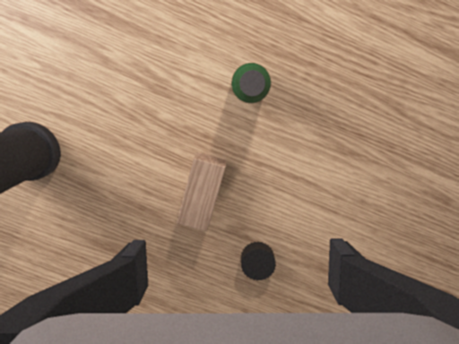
Relative to where the gripper currently aims, the spot at pixel <246, 114> lies 1.6 cm right and 6.1 cm up.
To line the gripper up with the bottle in its own frame, it must move 10.0 cm up.
In the end effector's own frame, reaching the spot at pixel <184, 150> takes a move of 8.1 cm left, 0.6 cm up and 38.1 cm forward.
To grasp the block, the jaws have to slide left.
The side of the gripper that the bottle is on is the right.
The off-center distance of the cap from the gripper centerline is 3.5 cm right.
